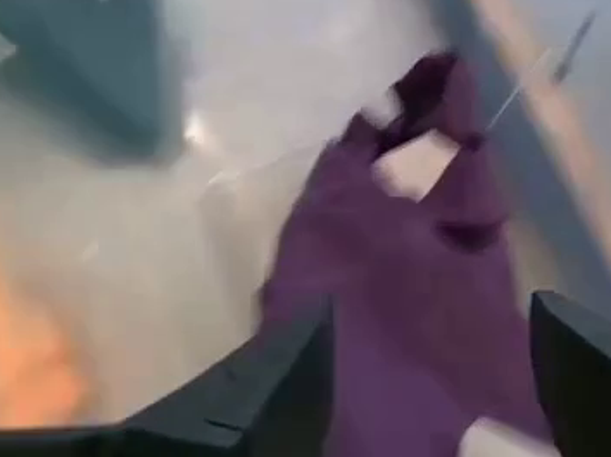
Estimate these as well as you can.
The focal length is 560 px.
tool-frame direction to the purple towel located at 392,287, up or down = down
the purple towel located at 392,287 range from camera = 0.210 m
